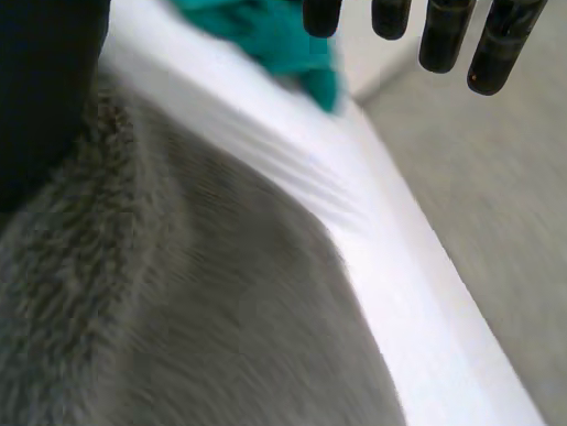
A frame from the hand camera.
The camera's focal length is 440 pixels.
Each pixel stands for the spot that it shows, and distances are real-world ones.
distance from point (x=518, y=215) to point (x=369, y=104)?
approx. 0.397 m
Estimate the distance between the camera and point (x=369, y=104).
approx. 0.907 m
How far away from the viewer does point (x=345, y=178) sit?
approx. 0.517 m
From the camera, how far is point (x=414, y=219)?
approx. 0.668 m
